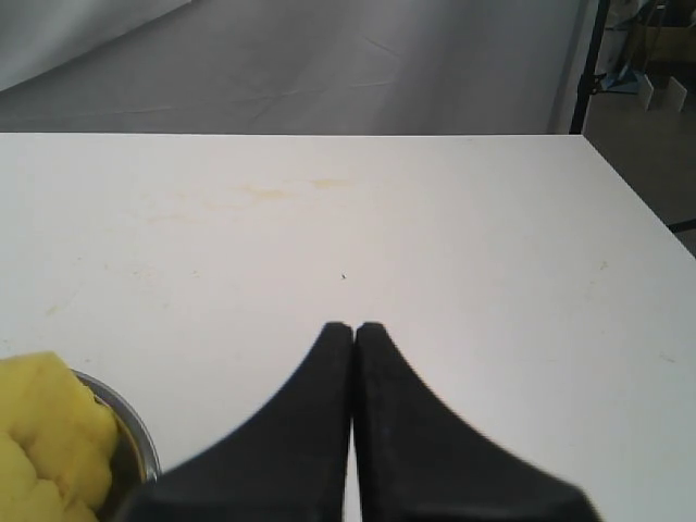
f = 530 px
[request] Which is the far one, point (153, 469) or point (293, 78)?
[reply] Point (293, 78).
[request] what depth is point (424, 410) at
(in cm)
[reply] 7.9 cm.
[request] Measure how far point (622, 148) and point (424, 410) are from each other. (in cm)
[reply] 310.8 cm.
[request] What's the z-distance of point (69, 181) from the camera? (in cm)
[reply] 58.2 cm.
